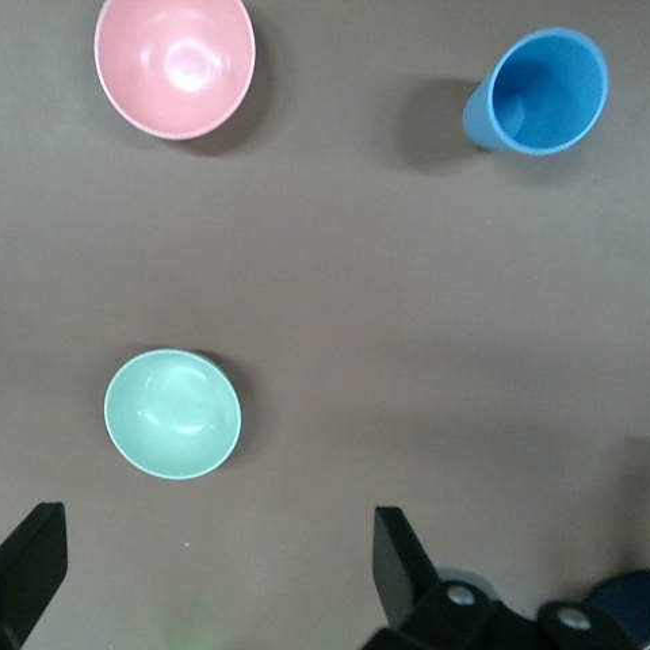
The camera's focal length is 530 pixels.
[request] Pulling the pink bowl at pixel column 176, row 60 toward the side edge of the photo it's closest to: right or left?
[reply] left
[request] Would the test x < width / 2 evaluate to true for the pink bowl at pixel column 176, row 60?
[reply] yes
